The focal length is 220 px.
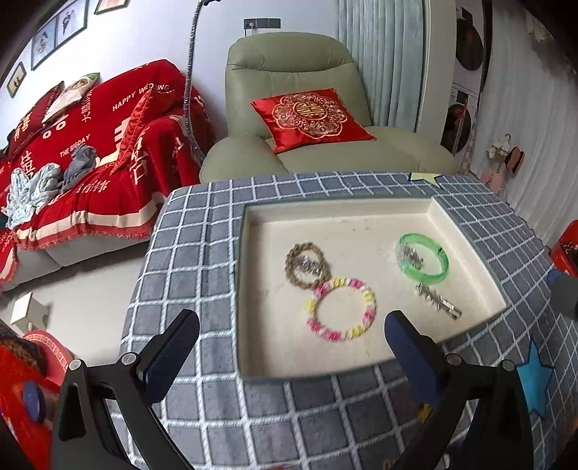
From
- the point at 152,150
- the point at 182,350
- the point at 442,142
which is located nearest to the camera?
the point at 182,350

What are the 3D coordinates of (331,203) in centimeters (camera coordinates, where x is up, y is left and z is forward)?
(5.8, -5.3, 28.9)

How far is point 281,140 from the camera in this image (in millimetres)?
768

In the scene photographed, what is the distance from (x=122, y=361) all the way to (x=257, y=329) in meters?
0.141

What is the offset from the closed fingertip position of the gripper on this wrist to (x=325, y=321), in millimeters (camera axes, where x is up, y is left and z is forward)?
(-34, -32, 67)

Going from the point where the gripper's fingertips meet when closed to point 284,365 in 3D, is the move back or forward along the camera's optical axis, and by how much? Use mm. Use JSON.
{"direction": "forward", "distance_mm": 39}

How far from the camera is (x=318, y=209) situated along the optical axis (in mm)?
295

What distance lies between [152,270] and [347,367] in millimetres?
241

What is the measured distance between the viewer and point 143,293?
0.213 m

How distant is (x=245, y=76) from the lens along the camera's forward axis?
33.62 inches

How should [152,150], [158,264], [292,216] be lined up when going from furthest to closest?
[152,150] → [292,216] → [158,264]

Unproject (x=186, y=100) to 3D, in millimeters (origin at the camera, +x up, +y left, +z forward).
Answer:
(480, 343, 552)

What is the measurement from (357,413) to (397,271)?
160mm

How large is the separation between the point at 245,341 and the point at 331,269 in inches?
4.75

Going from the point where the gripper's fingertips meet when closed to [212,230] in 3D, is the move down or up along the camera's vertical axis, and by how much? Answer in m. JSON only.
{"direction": "up", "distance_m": 0.058}

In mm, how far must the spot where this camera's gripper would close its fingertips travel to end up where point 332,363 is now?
82

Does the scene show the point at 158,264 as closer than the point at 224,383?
No

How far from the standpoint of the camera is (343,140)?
76.7 cm

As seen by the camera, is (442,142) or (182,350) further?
(442,142)

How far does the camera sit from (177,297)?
0.217 metres

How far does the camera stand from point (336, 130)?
2.531ft

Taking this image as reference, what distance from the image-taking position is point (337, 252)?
0.258 metres

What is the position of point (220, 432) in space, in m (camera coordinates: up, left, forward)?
(-0.149, 0.058, 0.128)

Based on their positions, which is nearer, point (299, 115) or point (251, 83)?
point (299, 115)

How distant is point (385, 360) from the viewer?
0.551 feet

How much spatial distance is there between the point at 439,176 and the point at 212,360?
55.3cm

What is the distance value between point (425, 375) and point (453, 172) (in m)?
0.923
